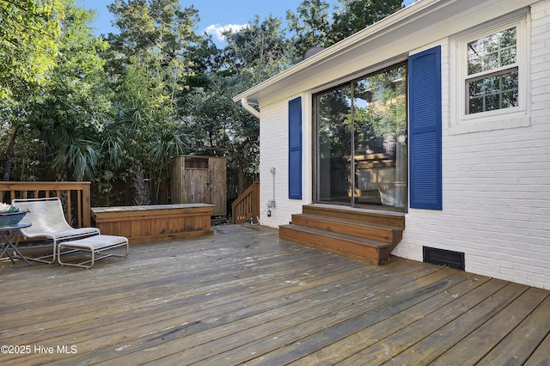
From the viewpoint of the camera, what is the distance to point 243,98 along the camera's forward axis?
6.14 metres

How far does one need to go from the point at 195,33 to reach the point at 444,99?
10.4 meters

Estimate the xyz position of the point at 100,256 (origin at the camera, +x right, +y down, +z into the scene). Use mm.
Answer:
(-2132, 900, 3635)

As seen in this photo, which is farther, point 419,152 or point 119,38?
point 119,38

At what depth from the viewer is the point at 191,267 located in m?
3.18

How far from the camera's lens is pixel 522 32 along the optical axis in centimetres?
277

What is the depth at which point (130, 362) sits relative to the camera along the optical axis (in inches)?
58.4

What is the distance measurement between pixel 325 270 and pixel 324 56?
115 inches

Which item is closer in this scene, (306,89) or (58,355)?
(58,355)

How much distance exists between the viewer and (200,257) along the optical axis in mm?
3617

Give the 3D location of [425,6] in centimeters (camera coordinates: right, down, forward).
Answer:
(152, -178, 299)

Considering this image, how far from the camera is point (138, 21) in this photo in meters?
10.4

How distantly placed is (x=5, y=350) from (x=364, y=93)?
14.5ft

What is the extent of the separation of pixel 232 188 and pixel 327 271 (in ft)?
19.8

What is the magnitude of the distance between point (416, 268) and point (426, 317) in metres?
1.25

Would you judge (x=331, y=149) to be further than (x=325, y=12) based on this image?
No

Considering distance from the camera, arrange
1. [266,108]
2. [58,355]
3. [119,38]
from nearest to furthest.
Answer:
[58,355] → [266,108] → [119,38]

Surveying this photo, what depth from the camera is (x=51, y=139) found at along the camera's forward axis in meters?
5.40

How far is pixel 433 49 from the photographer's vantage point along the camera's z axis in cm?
333

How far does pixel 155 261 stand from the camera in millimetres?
3418

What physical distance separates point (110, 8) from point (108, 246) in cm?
1135

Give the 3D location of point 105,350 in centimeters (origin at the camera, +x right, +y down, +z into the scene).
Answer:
(-91, 90, 159)

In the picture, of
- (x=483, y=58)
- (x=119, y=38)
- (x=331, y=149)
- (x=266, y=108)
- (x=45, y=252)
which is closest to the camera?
(x=483, y=58)
